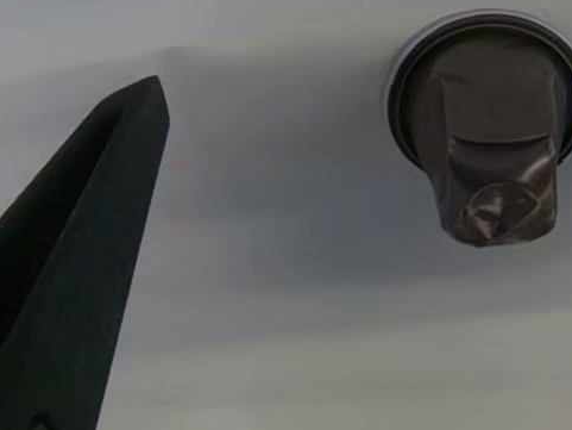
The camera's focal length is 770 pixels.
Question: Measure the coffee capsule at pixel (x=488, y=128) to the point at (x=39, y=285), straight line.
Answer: Looks like 61 millimeters.

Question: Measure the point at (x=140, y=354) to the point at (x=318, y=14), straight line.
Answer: Looks like 94 millimeters.

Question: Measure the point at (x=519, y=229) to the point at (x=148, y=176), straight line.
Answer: Looks like 56 millimeters.

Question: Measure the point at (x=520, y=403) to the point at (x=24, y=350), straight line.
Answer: Looks like 131 millimeters.

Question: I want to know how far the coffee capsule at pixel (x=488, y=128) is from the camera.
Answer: Its depth is about 107 millimeters.

